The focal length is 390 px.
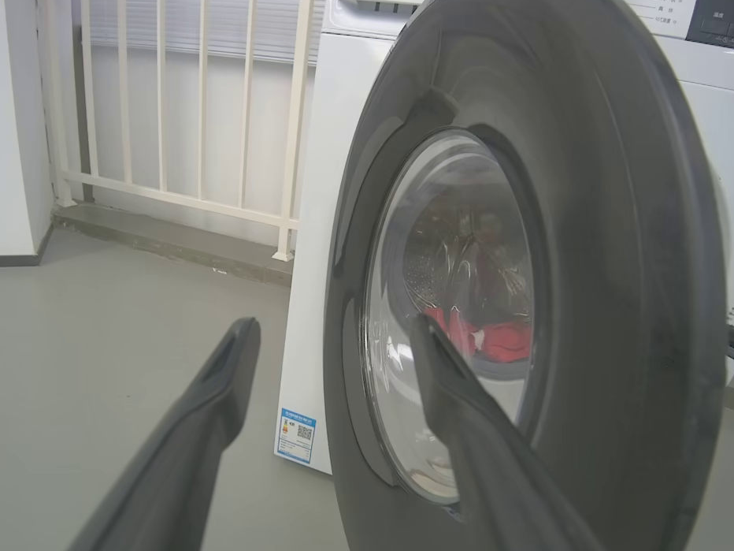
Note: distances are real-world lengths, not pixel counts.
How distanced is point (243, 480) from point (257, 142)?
3.306 feet

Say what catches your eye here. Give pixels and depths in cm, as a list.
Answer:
- blue label (298, 435): 69.1 cm

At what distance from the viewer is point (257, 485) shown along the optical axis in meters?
0.676

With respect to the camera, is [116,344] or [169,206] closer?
[116,344]

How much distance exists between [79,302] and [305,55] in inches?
40.54

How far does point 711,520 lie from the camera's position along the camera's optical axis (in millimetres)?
775

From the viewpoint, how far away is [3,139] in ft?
3.578

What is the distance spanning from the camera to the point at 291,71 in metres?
1.140

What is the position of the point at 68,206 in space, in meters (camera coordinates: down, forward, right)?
(-0.289, 1.475, -1.246)

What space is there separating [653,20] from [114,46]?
1492mm

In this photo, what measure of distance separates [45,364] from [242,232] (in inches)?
30.61

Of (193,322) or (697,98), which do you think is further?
(193,322)

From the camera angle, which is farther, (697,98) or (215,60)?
(215,60)

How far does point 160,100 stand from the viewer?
121.2 cm

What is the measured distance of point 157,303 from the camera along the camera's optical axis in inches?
46.71

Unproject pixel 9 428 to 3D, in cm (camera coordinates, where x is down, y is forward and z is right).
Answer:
(30.0, 67.2, -69.2)

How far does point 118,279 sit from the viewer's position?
1.294 metres

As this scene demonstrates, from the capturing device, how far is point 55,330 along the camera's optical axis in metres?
0.979
